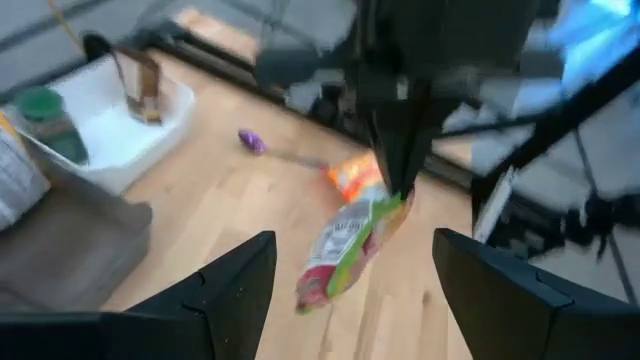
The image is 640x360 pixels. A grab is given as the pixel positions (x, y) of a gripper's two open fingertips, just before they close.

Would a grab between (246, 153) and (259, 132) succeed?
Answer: Yes

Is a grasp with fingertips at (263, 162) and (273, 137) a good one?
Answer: No

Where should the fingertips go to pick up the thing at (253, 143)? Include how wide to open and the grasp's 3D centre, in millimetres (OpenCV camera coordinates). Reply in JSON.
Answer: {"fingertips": [[244, 155], [257, 130]], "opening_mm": 66, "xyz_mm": [-124, -72, 566]}

